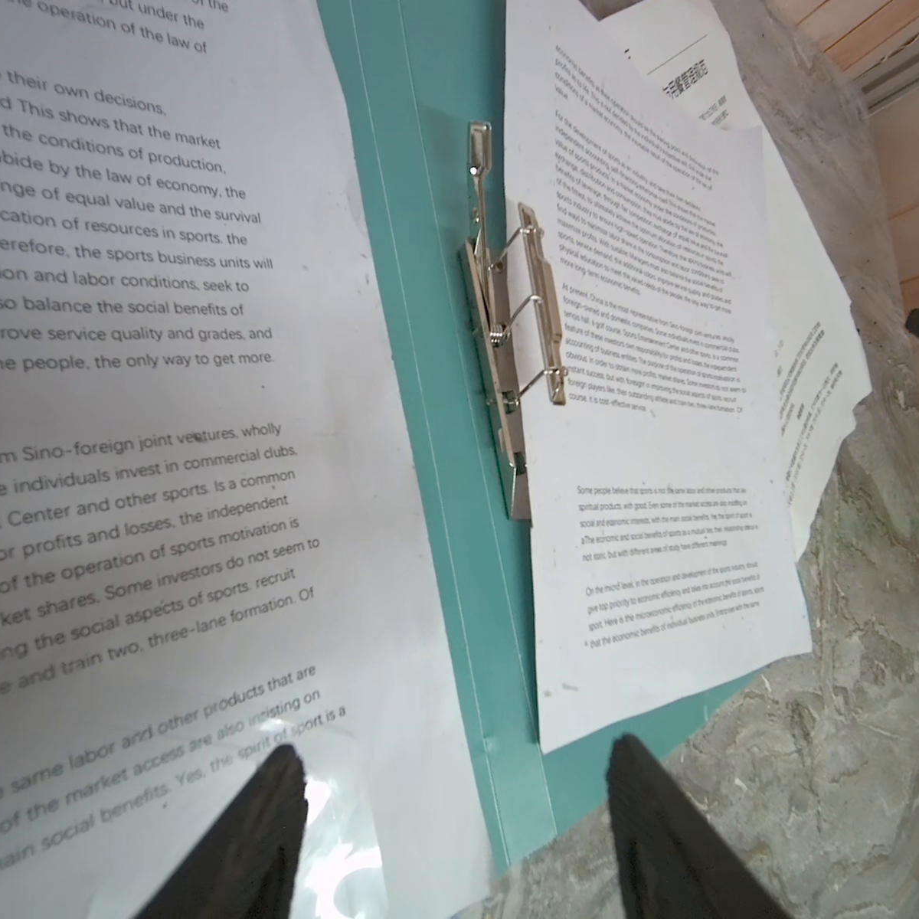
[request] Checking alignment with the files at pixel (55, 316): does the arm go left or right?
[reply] left
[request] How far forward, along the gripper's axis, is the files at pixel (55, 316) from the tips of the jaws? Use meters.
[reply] 0.061
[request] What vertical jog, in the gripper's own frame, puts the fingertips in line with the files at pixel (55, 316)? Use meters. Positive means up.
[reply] 0.065
